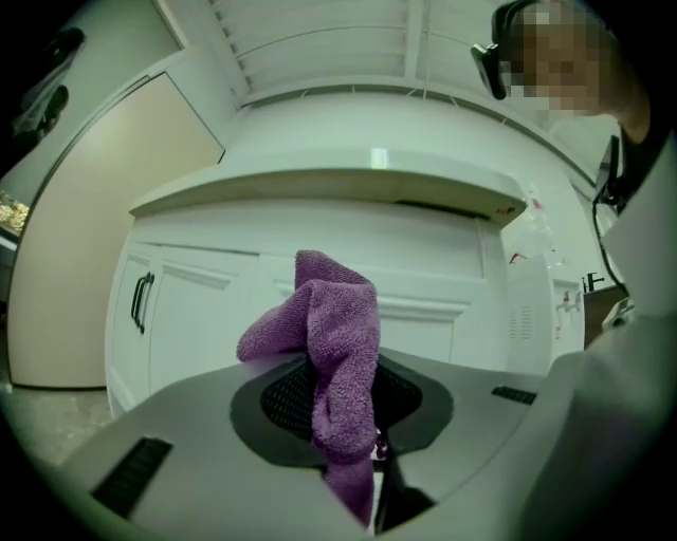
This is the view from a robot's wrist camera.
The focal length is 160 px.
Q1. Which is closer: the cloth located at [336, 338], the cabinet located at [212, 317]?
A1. The cloth is the nearer one.

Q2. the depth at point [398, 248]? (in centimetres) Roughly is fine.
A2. Maybe 19 centimetres.

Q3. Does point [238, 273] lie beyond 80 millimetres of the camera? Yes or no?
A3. yes

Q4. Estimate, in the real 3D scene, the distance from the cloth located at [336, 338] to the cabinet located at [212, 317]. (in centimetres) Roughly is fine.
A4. 21 centimetres

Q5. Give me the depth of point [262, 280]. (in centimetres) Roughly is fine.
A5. About 19 centimetres from the camera.

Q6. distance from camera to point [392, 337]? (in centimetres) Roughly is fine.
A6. I'd say 16 centimetres.

